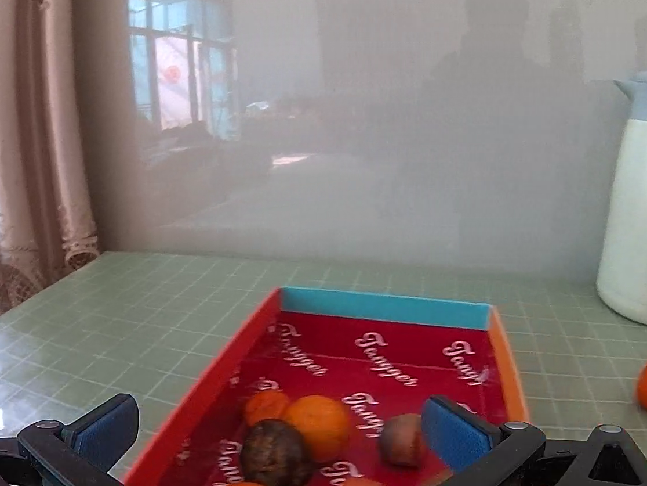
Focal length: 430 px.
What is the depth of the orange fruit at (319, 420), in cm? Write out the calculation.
True size ≈ 3.7 cm
Endpoints: (302, 397), (342, 451)
Size in the image = √((342 - 302)² + (451 - 397)²) = 67 px
Distance = focal length × true size / size in the image = 430 × 3.7 / 67 = 23.7 cm
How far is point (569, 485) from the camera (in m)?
0.06
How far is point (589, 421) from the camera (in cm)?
24.0
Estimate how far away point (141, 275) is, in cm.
53.8
